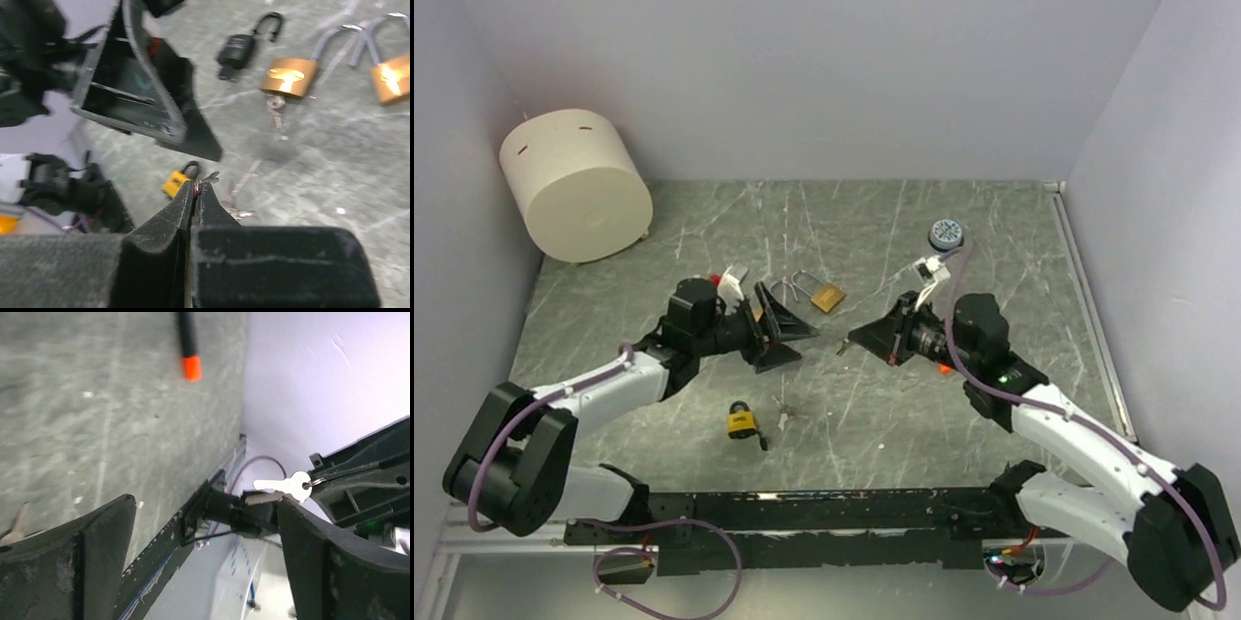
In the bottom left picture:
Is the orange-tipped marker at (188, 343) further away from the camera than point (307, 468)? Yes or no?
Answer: no
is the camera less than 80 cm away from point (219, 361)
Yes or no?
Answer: yes
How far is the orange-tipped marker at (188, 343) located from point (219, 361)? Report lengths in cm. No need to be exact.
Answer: 15 cm
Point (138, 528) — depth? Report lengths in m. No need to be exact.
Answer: 0.36 m
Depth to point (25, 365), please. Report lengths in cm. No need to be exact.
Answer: 19 cm
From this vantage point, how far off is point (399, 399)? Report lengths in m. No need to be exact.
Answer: 0.59 m
